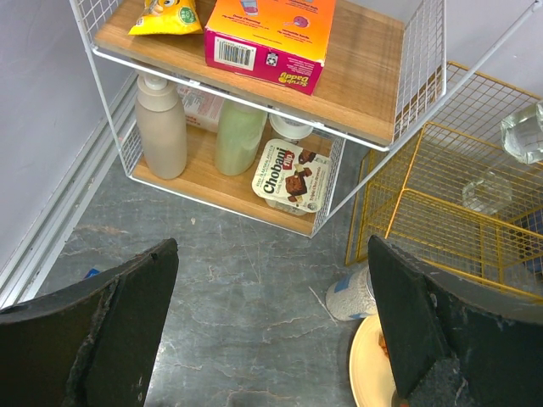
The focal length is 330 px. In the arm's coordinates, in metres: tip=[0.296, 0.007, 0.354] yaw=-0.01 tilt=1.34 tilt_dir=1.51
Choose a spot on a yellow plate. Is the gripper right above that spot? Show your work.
Yellow plate: at (370, 370)
Going straight down, the gripper lands at: (219, 330)
Gap right in the image ≈ 0.213 m
Gap up in the image ≈ -0.050 m
Image right, in the arm's axes = (cos(yaw), sin(yaw)) = (cos(-0.01), sin(-0.01)) = (1.000, -0.010)
Image up, in the arm's axes = (-sin(yaw), cos(yaw)) = (0.010, 1.000)
Move = gap right × image right + gap up × image up = 0.213 × (1.000, -0.010) + (-0.050) × (0.010, 1.000) = (0.212, -0.052) m
Goal = tip + move = (0.296, 0.007) + (0.212, -0.052) = (0.508, -0.045) m
Distance to move = √(0.212² + (-0.052)²) = 0.218 m
Lined up (within 0.02 m)? 0.218 ≥ 0.02, so no
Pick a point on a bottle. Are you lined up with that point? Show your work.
Bottle: at (159, 103)
Going straight down, the gripper lands at: (219, 330)
Gap right in the image ≈ -0.097 m
Gap up in the image ≈ 0.226 m
Image right, in the arm's axes = (cos(yaw), sin(yaw)) = (cos(-0.01), sin(-0.01)) = (1.000, -0.010)
Image up, in the arm's axes = (-sin(yaw), cos(yaw)) = (0.010, 1.000)
Move = gap right × image right + gap up × image up = -0.097 × (1.000, -0.010) + 0.226 × (0.010, 1.000) = (-0.095, 0.227) m
Goal = tip + move = (0.296, 0.007) + (-0.095, 0.227) = (0.201, 0.234) m
Distance to move = √((-0.095)² + 0.227²) = 0.246 m
Lined up (within 0.02 m)? 0.246 ≥ 0.02, so no
